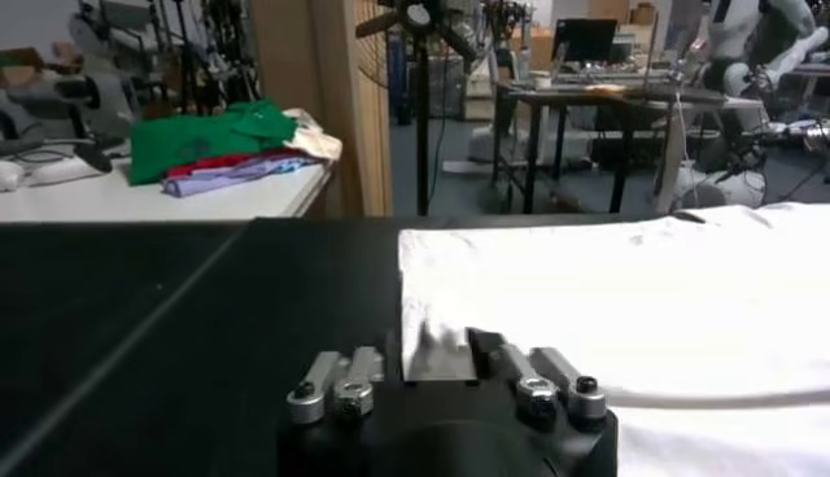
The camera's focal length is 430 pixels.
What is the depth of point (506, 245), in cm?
44.7
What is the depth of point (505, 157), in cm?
365.8
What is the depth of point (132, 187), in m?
0.70
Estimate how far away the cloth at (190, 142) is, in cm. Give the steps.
Real size ≈ 28.7 cm
Opposite edges: (132, 154), (296, 122)
Size in pixels = √((296 − 132)² + (154 − 122)²) = 167 px
Distance from the camera = focal length × real size / size in pixels = 430 × 28.7 / 167 = 73.9 cm
